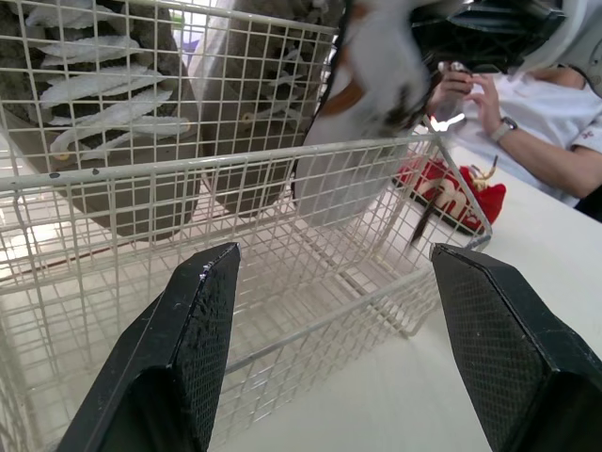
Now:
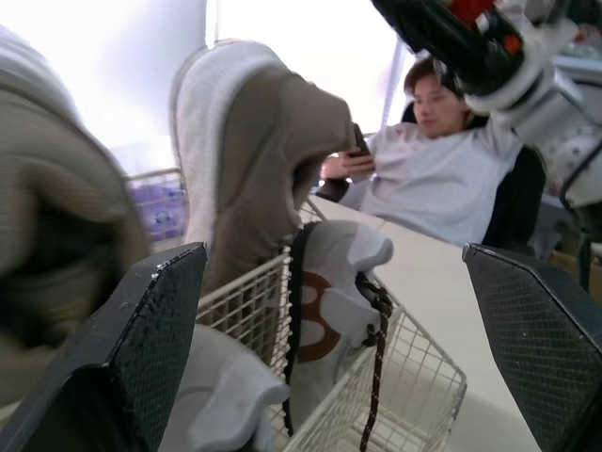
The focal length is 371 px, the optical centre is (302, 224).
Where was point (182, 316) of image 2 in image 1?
on the gripper
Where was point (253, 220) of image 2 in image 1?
out of view
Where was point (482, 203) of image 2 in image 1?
[583, 162]
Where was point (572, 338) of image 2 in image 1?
on the gripper
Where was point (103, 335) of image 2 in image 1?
on the gripper
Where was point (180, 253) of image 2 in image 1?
on the gripper
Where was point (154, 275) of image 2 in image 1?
on the gripper
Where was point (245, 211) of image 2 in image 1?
out of view
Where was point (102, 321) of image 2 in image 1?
on the gripper
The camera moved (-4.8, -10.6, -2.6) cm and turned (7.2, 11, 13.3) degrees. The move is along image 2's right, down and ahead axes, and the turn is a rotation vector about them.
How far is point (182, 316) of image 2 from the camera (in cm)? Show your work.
In image 1: it moves with the camera, so can't triangulate
Depth ≈ 8.2 cm
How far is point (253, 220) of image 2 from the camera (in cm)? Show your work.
In image 1: out of view, so can't triangulate
Depth ≈ 23.6 cm
